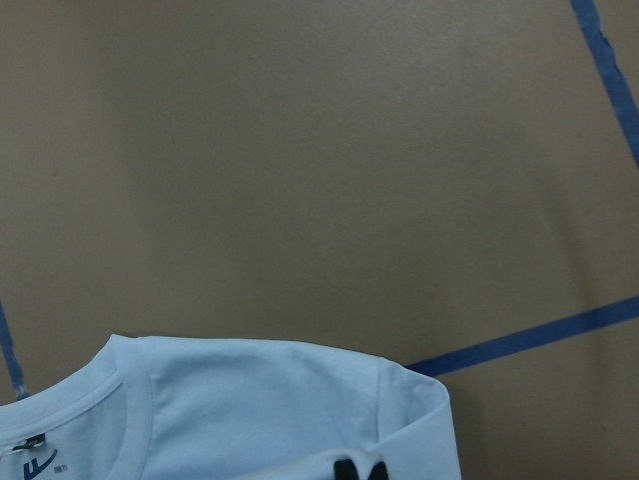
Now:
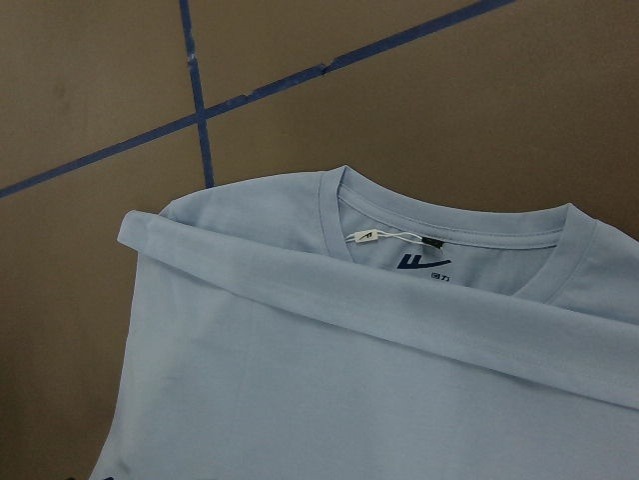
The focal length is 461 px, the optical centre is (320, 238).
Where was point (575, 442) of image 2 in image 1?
out of view
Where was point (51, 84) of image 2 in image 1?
out of view
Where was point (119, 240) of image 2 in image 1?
out of view
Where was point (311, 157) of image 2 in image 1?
out of view
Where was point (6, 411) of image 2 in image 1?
out of view
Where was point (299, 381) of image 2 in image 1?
out of view
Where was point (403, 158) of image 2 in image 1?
out of view
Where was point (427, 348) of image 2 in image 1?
out of view
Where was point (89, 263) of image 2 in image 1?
out of view
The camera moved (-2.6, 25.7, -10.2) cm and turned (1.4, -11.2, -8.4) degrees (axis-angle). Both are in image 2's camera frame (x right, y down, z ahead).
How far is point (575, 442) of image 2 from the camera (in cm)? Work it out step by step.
Same point in image 1: out of view, so can't triangulate
Estimated depth ≈ 28.7 cm
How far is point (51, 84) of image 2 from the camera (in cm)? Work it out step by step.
Same point in image 1: out of view, so can't triangulate
Estimated depth ≈ 50.9 cm
